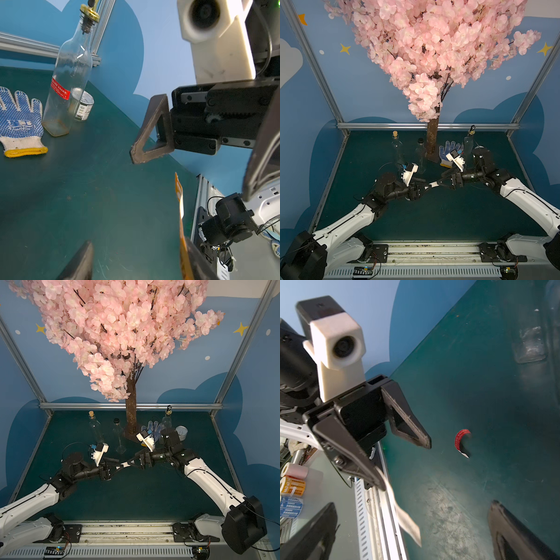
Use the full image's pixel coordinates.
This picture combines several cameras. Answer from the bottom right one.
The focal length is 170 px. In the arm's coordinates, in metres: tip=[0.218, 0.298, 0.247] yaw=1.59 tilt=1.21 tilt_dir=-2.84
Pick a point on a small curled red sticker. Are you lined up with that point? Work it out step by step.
Small curled red sticker: at (458, 440)
Where the gripper would land, going straight down: (506, 539)
Offset right in the image ≈ -0.041 m
Offset up in the image ≈ 0.172 m
Image right, in the arm's axes = (cos(yaw), sin(yaw)) = (cos(1.59), sin(1.59)) = (-0.019, 1.000)
Image up, in the arm's axes = (-sin(yaw), cos(yaw)) = (-1.000, -0.019)
Move = offset right * image right + offset up * image up = -0.041 * (-0.019, 1.000) + 0.172 * (-1.000, -0.019) = (-0.171, -0.044) m
Target = tip + move = (0.218, 0.298) + (-0.171, -0.044) = (0.047, 0.254) m
Length of the move = sqrt((-0.171)^2 + (-0.044)^2) = 0.177 m
Lined up (within 0.02 m)? 0.177 >= 0.02, so no
